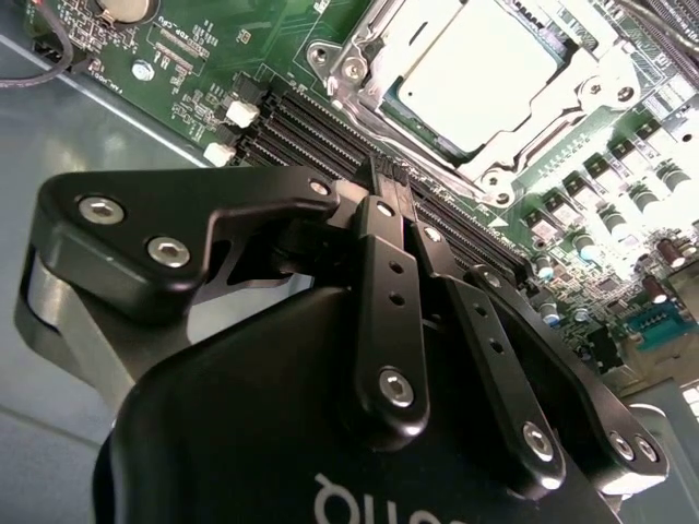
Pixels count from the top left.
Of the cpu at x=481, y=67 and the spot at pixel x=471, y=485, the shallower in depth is the spot at pixel x=471, y=485.
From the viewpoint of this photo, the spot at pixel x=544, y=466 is seven centimetres away.
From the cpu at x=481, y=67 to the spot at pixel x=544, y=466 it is thirteen centimetres.
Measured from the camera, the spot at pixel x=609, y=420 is nine centimetres away.
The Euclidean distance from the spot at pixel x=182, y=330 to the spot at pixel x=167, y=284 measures one centimetre.
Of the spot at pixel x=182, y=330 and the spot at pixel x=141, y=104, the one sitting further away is the spot at pixel x=141, y=104.
